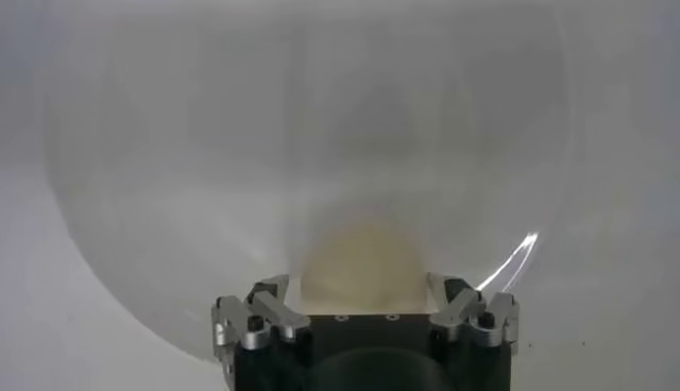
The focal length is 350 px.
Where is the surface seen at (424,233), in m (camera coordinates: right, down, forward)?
(0.053, 0.022, 0.233)

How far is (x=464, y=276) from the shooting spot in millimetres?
239

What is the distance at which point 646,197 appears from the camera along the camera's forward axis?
0.247m

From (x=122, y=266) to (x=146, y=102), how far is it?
0.339 ft

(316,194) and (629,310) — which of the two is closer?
(316,194)

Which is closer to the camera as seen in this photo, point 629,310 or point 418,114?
point 418,114

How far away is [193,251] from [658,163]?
0.322m

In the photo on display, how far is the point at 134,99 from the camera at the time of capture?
8.22 inches

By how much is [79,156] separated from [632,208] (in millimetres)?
366

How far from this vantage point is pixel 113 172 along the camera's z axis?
0.213 m

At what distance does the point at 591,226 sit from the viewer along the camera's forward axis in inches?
9.66

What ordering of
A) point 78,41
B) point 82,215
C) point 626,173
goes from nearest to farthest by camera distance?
point 78,41 < point 82,215 < point 626,173

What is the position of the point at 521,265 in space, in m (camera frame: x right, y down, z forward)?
(0.122, 0.045, 0.242)

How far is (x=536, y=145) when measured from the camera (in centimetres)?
23.3

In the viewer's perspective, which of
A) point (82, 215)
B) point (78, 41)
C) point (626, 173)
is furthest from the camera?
point (626, 173)

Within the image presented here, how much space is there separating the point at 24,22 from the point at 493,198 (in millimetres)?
307

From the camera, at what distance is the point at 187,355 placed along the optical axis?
0.761 feet

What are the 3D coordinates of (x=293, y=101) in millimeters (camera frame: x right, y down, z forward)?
(-31, -61, 219)

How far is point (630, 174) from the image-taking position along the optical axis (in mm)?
244

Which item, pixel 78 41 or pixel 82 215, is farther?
pixel 82 215

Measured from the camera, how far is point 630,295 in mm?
255

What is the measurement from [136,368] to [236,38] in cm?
22.1
